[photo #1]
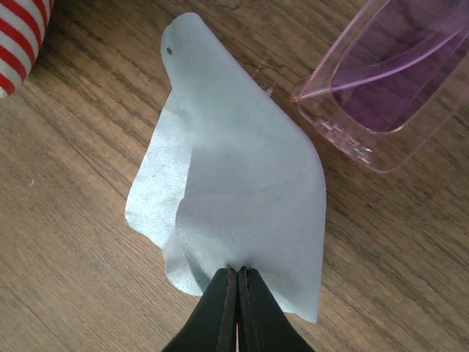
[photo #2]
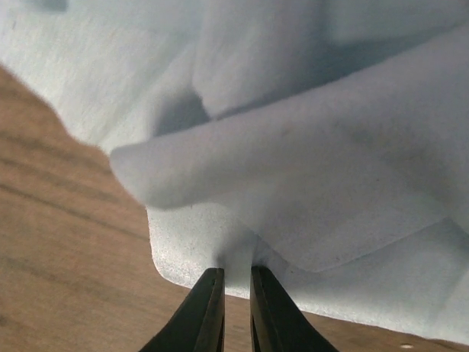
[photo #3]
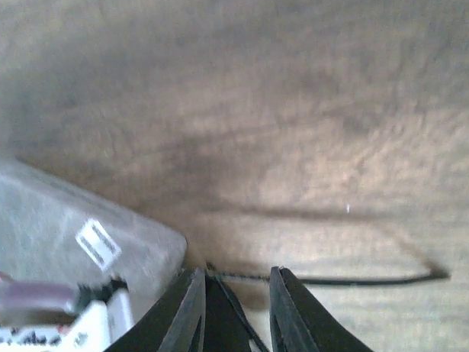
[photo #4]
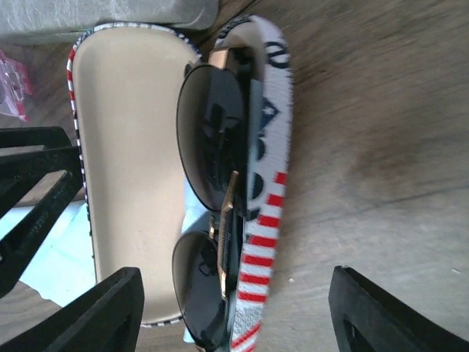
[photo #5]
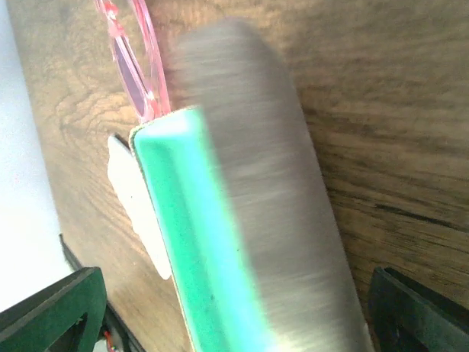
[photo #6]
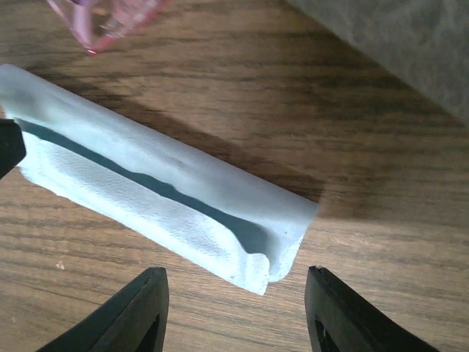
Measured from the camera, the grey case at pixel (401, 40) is 0.048 m away.
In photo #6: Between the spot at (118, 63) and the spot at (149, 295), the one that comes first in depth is the spot at (149, 295).
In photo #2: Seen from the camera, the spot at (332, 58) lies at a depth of 0.059 m.
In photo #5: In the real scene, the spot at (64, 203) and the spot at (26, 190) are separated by 0.152 m, point to point.
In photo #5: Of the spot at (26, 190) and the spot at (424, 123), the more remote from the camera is the spot at (26, 190).
